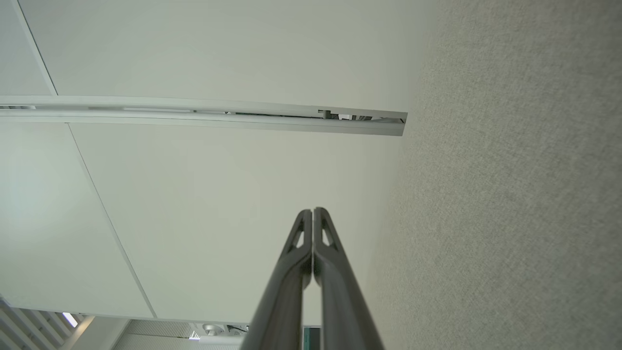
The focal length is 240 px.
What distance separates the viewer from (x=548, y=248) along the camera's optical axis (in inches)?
5.11

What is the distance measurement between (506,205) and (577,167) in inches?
1.91

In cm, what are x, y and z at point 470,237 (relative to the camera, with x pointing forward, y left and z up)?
(19.3, -13.1, -3.7)

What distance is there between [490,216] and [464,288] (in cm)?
6.6

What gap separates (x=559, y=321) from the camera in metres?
0.121

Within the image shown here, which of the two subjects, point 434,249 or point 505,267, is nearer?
point 505,267

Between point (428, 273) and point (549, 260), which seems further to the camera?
point (428, 273)

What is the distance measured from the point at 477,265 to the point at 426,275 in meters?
0.079

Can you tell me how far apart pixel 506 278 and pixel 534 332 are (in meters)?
0.034

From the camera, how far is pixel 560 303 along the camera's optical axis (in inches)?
4.78

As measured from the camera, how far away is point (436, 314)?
0.232m

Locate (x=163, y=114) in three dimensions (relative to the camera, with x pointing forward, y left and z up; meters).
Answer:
(0.554, 0.343, 0.183)

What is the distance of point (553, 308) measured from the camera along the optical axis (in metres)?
0.124

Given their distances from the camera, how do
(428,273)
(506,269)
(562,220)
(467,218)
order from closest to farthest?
1. (562,220)
2. (506,269)
3. (467,218)
4. (428,273)

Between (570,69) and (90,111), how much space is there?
80.1 cm

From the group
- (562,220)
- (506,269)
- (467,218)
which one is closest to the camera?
(562,220)

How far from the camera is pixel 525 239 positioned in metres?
0.145

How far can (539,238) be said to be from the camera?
0.136 meters

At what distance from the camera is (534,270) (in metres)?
0.137

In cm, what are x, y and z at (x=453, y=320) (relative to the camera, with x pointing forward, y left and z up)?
(20.7, -12.6, -11.2)

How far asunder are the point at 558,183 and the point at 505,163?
39 millimetres

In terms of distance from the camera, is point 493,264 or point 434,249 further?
point 434,249

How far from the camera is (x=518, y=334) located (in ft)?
0.471
